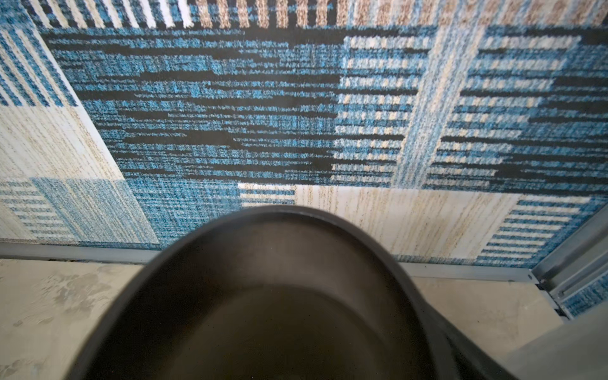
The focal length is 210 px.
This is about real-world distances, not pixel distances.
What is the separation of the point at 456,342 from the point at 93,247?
45.9 cm

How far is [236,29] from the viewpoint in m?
0.167

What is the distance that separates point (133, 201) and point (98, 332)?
271mm

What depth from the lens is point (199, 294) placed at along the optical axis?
0.103 m

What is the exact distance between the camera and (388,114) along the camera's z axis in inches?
7.81

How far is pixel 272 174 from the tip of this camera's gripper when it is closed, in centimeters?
16.9

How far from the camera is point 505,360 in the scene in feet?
0.704

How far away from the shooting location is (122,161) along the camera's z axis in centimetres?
24.9

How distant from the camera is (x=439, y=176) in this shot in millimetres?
233

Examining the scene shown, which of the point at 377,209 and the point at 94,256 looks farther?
the point at 94,256

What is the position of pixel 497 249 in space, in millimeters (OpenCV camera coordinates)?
(265, 78, 288)

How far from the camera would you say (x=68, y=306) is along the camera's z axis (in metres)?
0.254

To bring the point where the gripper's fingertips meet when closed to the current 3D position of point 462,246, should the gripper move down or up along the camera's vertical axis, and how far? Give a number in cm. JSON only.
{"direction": "down", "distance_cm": 2.5}

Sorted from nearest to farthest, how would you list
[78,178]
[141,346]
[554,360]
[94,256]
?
[141,346], [554,360], [78,178], [94,256]

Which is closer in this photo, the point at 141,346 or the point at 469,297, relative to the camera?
the point at 141,346

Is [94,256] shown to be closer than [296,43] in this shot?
No

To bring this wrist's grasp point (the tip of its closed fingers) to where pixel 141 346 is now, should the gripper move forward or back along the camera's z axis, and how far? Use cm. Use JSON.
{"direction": "back", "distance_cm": 2.9}

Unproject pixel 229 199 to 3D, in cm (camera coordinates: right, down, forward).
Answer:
(-9.0, 1.5, 27.3)

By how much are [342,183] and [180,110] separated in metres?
0.182

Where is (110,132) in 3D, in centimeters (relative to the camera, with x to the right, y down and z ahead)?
(-20.3, -5.5, 22.8)

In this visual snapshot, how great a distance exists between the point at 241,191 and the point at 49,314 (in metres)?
0.256

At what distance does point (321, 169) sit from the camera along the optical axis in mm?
239

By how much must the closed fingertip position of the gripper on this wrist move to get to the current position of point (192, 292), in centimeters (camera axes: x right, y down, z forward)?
(-4.9, -0.4, 0.6)

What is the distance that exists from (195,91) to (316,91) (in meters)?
0.111

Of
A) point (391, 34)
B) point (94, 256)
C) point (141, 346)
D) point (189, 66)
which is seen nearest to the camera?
point (141, 346)

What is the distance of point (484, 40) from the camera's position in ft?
0.525

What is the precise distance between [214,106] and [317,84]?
100 millimetres
